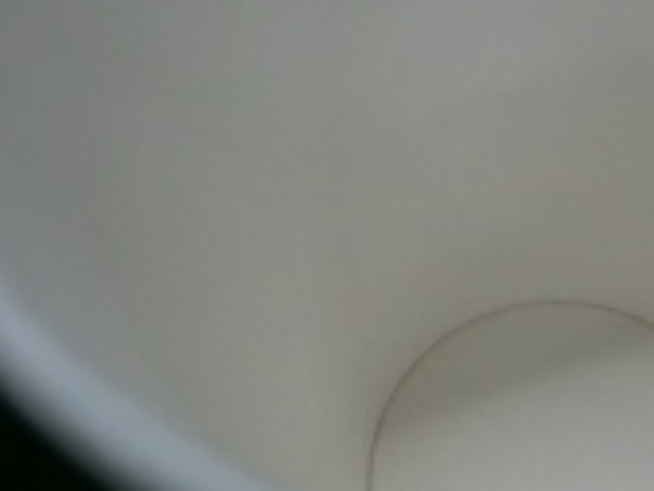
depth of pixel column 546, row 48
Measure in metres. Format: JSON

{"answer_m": 0.109}

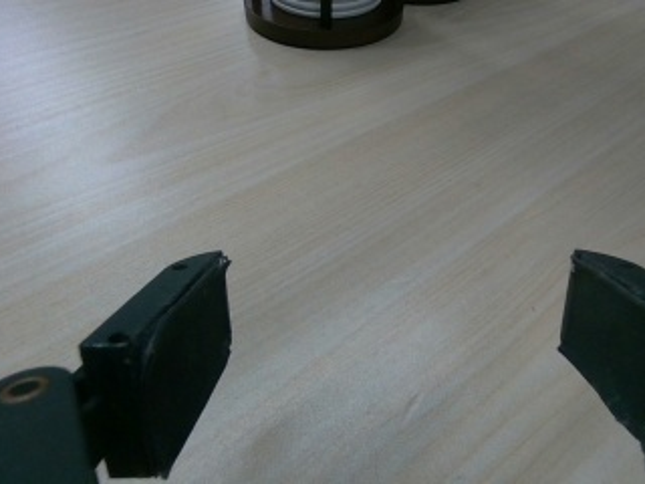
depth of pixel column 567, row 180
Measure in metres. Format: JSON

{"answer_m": 0.183}

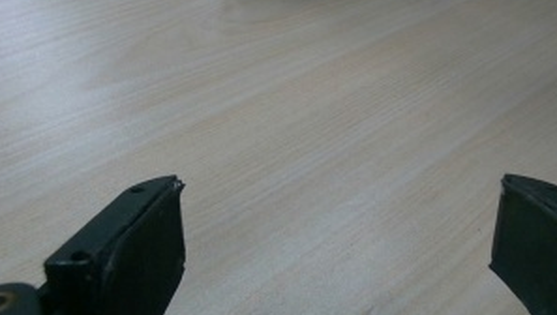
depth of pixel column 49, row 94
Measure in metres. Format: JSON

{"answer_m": 0.191}

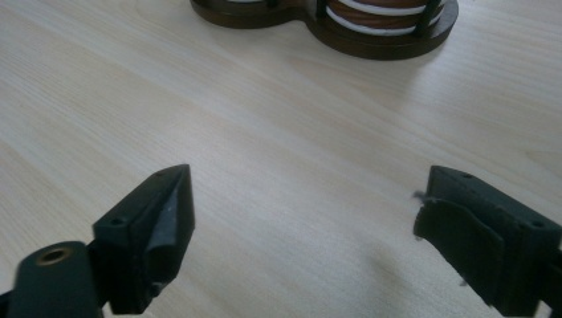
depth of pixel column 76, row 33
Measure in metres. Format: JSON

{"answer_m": 0.231}

